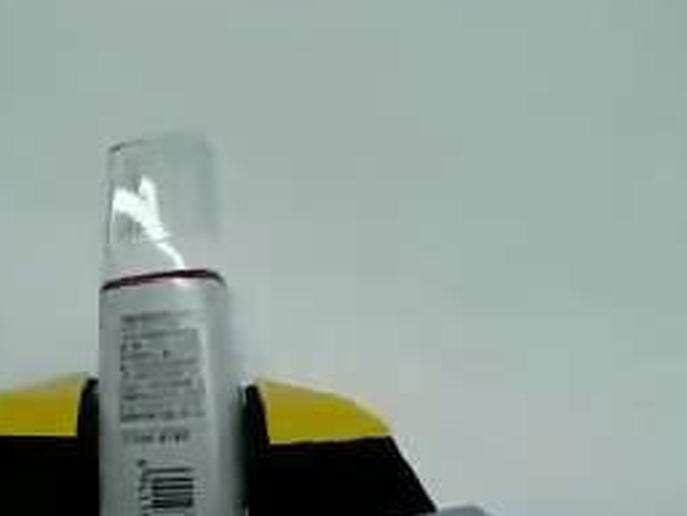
**Question:** Tell me the distance from the camera to the white table @ (533, 110). Answer in centimeters.
**Answer:** The white table @ (533, 110) appears at a camera distance of 25.1 cm.

**Question:** From where this photo was taken, how far away is the spot at (538, 311)? Answer in centimeters.
**Answer:** The spot at (538, 311) has a depth from the camera of 19.8 cm.

**Question:** Looking at this photo, what's the depth of the spot at (648, 22)? Answer in centimeters.
**Answer:** The distance from the camera to the spot at (648, 22) is 28.9 cm.

**Question:** Need the closer of the spot at (252, 391) and the spot at (471, 140) to the camera.
**Answer:** Comparing how far the spot at (252, 391) and the spot at (471, 140) are from the camera, the nearer is the spot at (252, 391).

**Question:** Is the spot at (522, 6) more in the foreground than the spot at (535, 145)? (yes/no)
**Answer:** no

**Question:** Is the spot at (62, 78) out past 50 cm from the camera? (yes/no)
**Answer:** no

